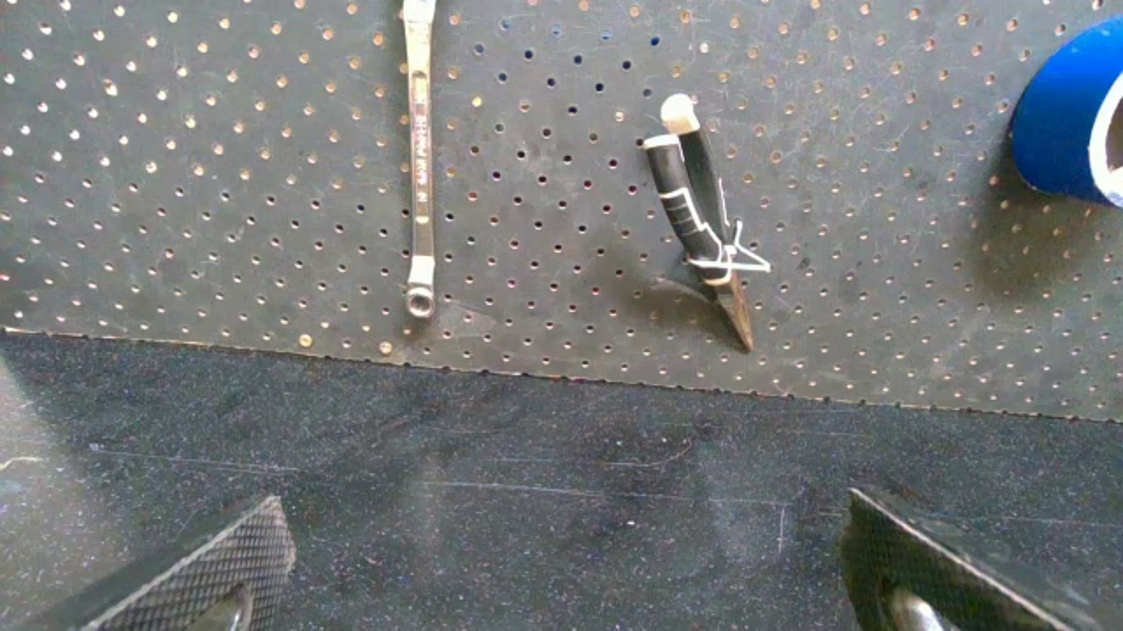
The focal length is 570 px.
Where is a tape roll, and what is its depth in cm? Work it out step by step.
Position in the image: (1072, 114)
Opposite edges: (1065, 42), (1065, 195)
Size in pixels = 195 - 42 = 153 px
True size: about 7.7 cm
Distance = focal length * true size / size in pixels = 570 * 7.7 / 153 = 28.7 cm
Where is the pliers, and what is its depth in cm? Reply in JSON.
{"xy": [704, 221], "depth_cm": 29.2}
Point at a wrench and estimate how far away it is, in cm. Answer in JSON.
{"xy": [418, 158], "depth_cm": 31.0}
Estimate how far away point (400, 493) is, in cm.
28.6
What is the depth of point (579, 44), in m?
0.291
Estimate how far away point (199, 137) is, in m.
0.313
